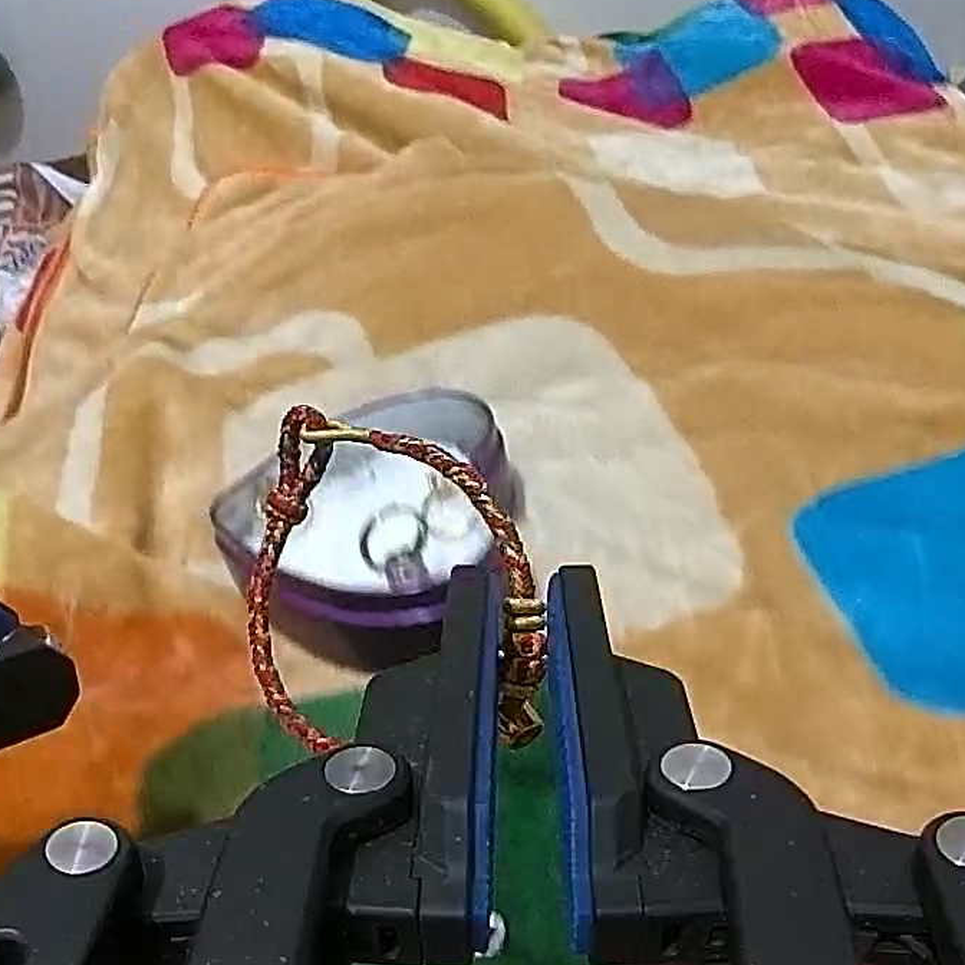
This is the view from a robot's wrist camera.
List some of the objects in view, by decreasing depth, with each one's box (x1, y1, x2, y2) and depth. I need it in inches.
1. silver ring: [359, 504, 429, 590]; 9.5 in
2. purple jewelry box: [210, 389, 521, 668]; 9.2 in

